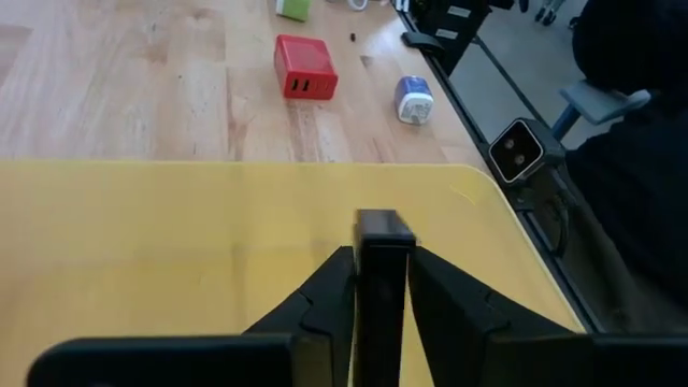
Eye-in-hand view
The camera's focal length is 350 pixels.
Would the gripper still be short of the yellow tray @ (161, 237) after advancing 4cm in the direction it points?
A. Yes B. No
A.
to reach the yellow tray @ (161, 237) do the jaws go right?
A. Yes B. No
B.
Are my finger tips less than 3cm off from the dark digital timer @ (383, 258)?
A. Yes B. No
A.
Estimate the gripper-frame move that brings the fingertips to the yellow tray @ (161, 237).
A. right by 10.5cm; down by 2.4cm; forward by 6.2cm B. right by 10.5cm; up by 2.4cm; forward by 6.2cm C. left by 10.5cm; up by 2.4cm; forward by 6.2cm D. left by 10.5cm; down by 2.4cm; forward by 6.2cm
D.
